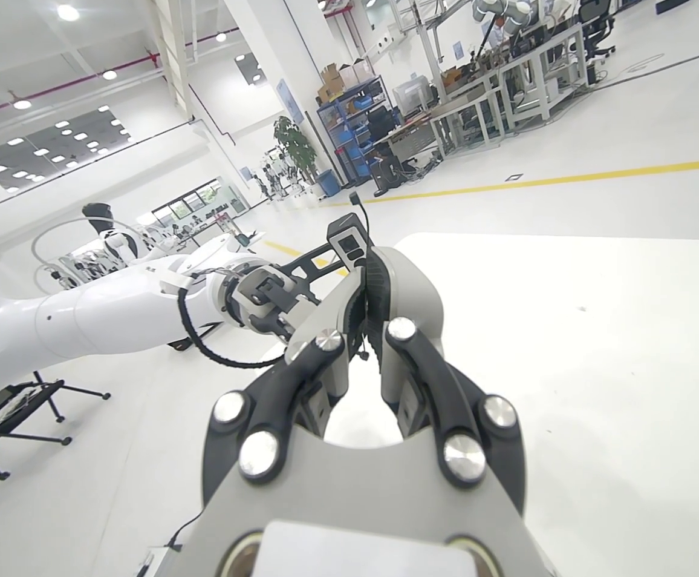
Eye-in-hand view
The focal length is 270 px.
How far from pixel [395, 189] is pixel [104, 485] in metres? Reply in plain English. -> I'd say 3.94 m.
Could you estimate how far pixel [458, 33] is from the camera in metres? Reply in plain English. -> Close to 3.78 m.
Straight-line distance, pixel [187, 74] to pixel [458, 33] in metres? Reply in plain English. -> Looks like 5.58 m.
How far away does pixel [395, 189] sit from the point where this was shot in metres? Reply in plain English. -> I'd say 3.81 m.
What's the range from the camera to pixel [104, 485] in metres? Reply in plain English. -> Somewhere near 1.80 m.
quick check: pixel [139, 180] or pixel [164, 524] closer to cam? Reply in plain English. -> Pixel [164, 524] is the nearer one.
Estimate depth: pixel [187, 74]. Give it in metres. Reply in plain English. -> Its depth is about 5.67 m.
